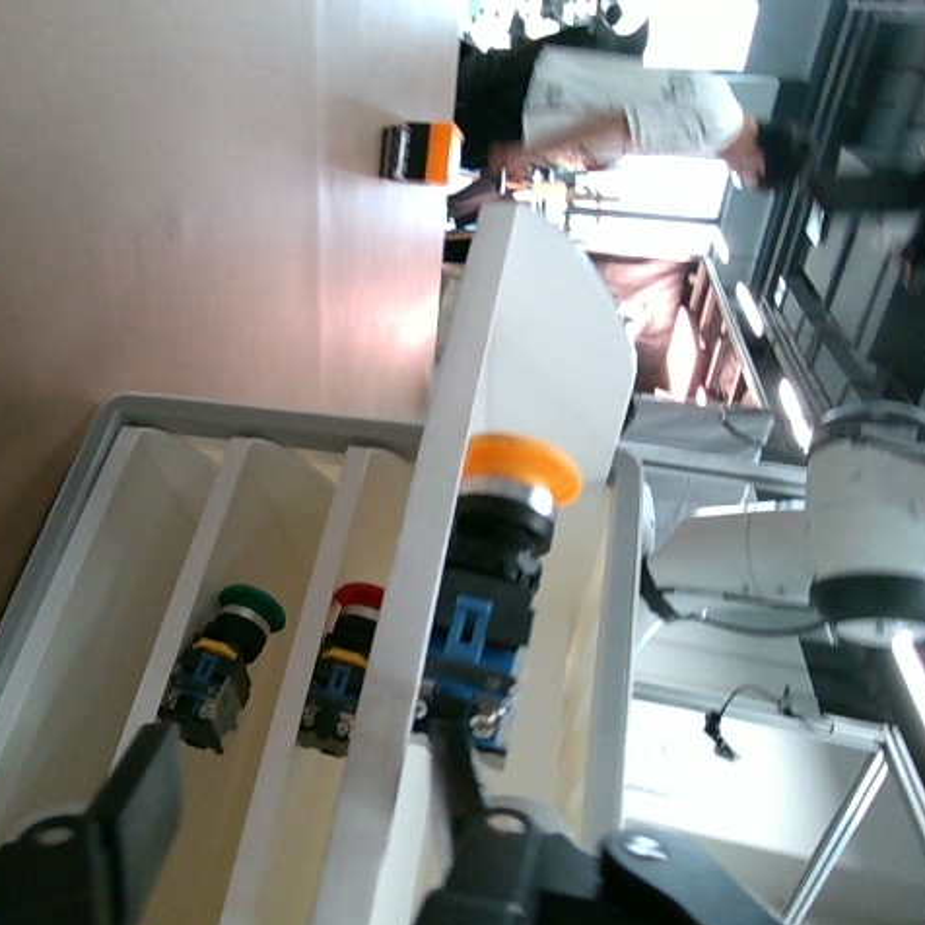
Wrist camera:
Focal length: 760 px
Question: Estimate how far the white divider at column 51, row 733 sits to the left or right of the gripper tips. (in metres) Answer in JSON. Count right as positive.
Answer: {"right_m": -0.136}

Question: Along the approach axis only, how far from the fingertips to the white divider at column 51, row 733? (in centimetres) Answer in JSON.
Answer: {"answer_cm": 19.1}

